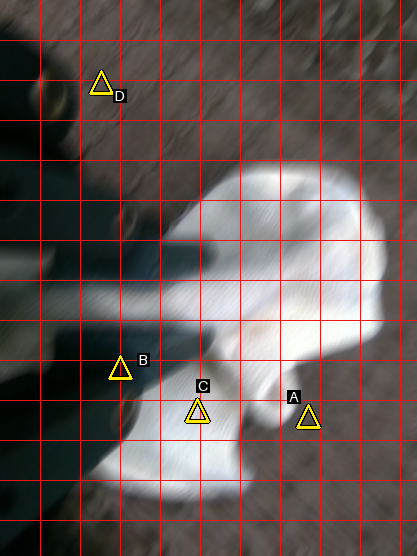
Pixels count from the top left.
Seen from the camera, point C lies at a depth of 101mm.
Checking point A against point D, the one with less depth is point A.
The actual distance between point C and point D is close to 149mm.
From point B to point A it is 90mm.
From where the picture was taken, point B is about 77mm away.
